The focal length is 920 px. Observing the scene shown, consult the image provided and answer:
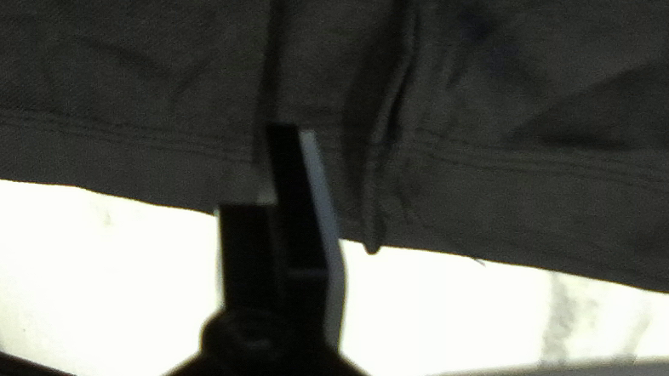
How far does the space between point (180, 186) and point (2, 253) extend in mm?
74

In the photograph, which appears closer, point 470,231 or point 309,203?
point 309,203

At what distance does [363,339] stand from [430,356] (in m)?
0.018

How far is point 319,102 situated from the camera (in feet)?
0.698

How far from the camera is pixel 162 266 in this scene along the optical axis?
0.857 feet

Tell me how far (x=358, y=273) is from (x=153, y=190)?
0.058 meters

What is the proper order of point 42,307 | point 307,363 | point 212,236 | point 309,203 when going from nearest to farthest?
point 307,363, point 309,203, point 212,236, point 42,307

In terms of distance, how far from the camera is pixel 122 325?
0.280 meters

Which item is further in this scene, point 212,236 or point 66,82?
point 212,236

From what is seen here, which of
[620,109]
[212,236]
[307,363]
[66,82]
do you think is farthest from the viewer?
[212,236]

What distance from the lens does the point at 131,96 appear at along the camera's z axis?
223 mm

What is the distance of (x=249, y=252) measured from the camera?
0.123 m

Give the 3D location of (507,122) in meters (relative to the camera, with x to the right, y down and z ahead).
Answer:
(0.037, -0.014, 0.207)

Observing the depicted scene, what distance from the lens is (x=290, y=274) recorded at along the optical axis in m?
0.109

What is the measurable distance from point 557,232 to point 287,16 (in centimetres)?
7.9

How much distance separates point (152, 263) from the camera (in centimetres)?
26.1

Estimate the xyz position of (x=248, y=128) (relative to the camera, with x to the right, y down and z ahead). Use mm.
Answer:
(-21, -14, 222)

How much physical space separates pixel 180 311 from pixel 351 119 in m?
0.092

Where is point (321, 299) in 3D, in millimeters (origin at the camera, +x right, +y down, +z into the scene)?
(-2, 13, 109)

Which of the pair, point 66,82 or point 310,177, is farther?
point 66,82

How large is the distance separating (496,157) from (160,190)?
86mm

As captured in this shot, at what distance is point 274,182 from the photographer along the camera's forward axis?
0.125 m

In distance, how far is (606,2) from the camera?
188 millimetres
